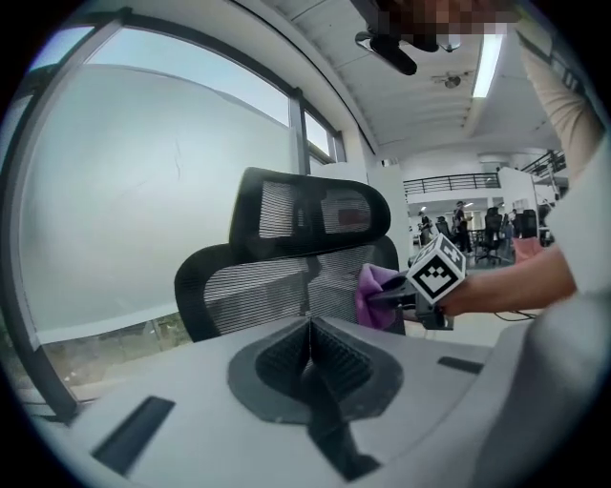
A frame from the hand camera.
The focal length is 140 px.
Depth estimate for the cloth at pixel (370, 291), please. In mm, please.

292 millimeters

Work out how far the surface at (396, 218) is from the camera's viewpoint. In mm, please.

1492 millimeters

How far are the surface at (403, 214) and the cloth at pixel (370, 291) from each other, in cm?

155.8 centimeters

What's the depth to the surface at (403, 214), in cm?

143.8 centimeters

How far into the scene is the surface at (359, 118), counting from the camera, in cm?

158.2 centimeters

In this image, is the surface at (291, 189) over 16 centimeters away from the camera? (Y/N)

Y

